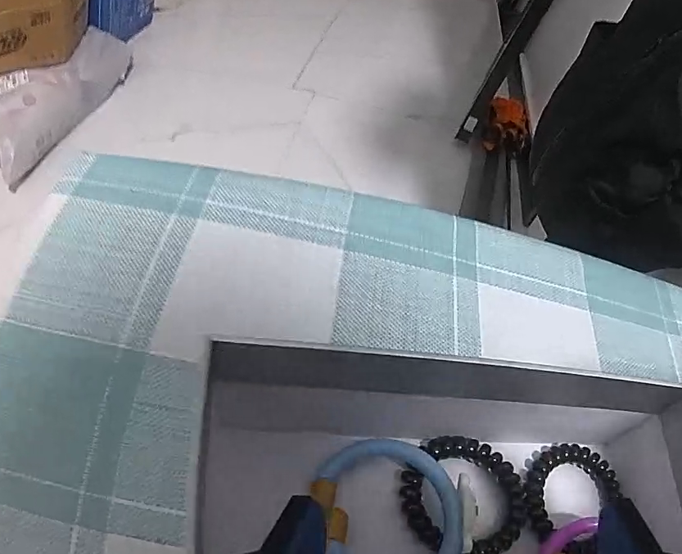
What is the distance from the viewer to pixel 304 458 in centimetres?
17.7

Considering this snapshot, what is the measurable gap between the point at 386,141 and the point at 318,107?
0.172 meters

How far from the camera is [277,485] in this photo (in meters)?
0.169

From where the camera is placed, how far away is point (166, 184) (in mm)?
250

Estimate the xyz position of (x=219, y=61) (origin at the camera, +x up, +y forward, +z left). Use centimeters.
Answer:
(51.7, 110.7, 30.7)

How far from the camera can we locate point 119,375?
0.184 m

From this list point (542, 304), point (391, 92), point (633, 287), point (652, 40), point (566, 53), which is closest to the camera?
point (542, 304)

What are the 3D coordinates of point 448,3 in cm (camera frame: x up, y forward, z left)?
(105.7, 169.2, -33.3)

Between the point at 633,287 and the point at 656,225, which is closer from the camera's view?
the point at 633,287

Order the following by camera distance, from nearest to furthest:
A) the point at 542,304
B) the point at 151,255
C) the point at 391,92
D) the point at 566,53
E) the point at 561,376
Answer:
1. the point at 561,376
2. the point at 151,255
3. the point at 542,304
4. the point at 566,53
5. the point at 391,92

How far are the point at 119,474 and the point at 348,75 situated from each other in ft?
3.786

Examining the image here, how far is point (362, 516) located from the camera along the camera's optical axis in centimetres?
16.6

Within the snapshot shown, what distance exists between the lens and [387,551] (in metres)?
0.159

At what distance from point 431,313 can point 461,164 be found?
86.9cm

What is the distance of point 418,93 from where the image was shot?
3.903 ft

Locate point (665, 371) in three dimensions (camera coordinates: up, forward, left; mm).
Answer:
(-49, 244, -185)

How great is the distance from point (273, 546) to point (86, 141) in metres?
0.978

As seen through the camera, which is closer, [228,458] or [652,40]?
[228,458]

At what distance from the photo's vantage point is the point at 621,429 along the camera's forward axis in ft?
0.616

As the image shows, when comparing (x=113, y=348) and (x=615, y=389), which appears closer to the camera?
(x=615, y=389)

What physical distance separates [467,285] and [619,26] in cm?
39.4

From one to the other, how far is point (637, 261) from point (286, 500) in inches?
16.05

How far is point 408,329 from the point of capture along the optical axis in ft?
0.744
